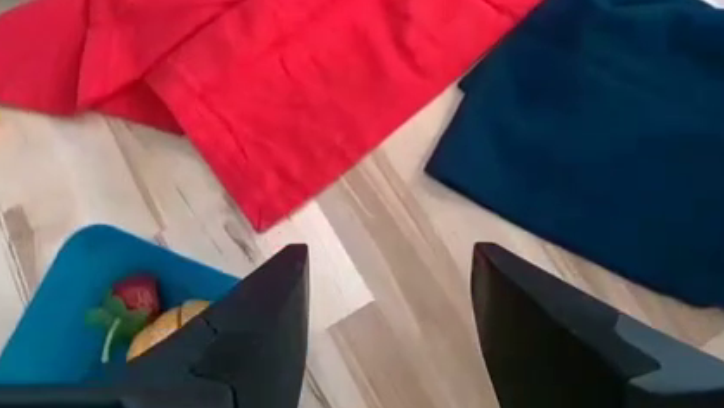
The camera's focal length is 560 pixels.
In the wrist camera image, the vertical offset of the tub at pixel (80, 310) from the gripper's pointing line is 117 mm down.
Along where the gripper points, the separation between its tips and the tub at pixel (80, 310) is 154 mm.
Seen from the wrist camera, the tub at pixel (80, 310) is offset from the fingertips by 151 mm to the left.
